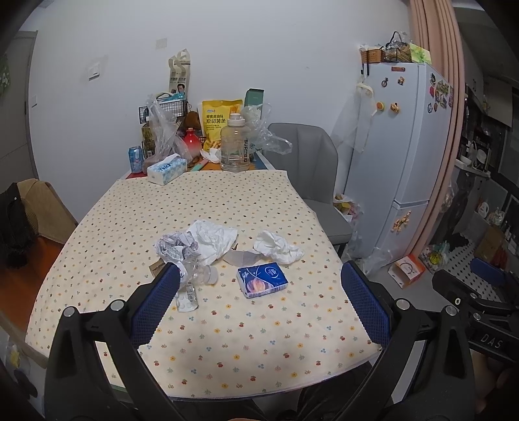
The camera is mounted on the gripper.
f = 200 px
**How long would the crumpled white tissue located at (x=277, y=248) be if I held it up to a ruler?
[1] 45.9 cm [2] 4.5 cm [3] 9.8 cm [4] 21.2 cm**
[3]

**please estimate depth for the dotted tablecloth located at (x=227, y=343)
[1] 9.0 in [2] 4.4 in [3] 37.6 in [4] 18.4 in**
[1]

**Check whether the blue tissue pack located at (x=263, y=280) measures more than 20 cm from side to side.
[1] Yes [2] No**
[2]

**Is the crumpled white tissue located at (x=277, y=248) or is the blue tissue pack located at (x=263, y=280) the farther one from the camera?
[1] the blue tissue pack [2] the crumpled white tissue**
[2]

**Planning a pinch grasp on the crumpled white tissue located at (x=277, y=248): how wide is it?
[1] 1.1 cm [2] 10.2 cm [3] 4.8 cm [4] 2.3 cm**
[3]

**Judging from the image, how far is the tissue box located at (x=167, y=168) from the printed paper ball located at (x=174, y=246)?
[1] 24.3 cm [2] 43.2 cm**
[2]

